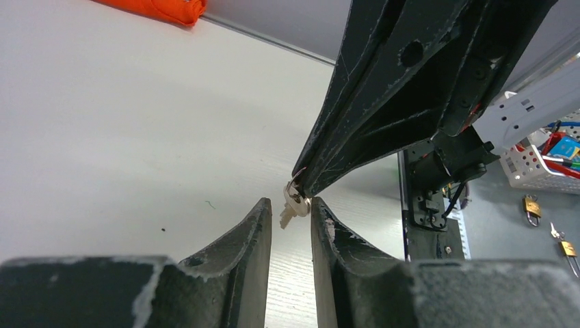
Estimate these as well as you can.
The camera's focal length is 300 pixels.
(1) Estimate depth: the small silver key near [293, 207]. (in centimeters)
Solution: 15.8 cm
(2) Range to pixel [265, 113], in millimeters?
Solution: 512 mm
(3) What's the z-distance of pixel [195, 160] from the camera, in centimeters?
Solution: 42.7 cm
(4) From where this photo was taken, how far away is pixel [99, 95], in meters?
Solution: 0.428 m
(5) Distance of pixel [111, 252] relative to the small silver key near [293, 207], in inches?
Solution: 11.3 in
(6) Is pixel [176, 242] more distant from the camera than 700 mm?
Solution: no
